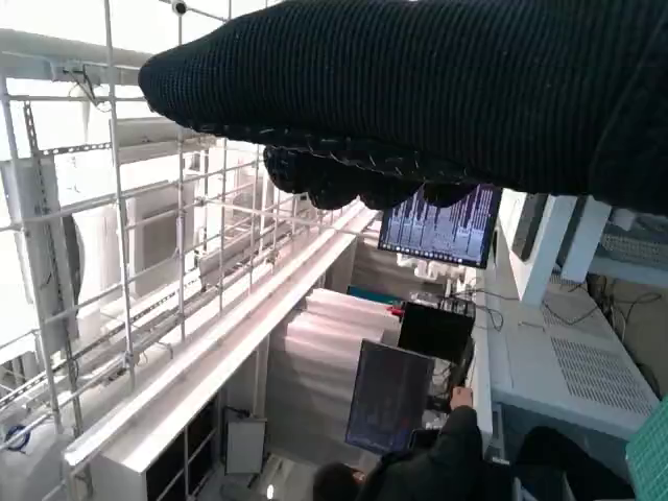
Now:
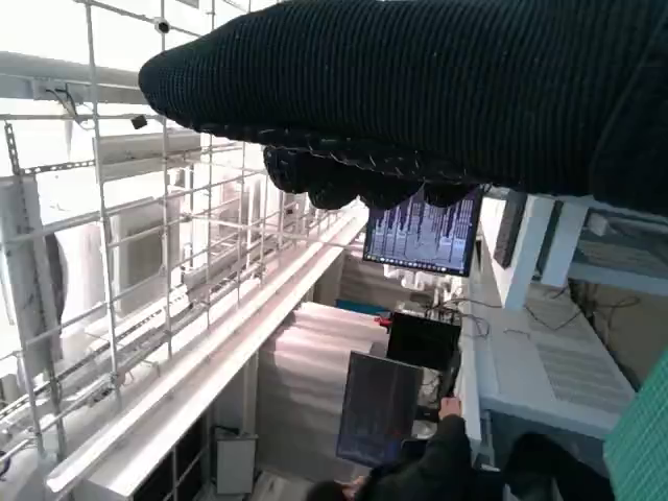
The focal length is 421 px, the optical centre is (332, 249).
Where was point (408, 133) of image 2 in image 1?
on the gripper
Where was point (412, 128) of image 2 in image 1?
on the gripper
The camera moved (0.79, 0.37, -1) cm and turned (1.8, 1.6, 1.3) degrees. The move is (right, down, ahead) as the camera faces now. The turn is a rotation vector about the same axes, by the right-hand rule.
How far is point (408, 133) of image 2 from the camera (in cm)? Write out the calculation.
Match in image 1: it moves with the camera, so can't triangulate
Depth by eye ≈ 6.1 cm
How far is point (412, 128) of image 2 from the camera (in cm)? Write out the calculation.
Match in image 1: it moves with the camera, so can't triangulate
Depth by eye ≈ 6.0 cm
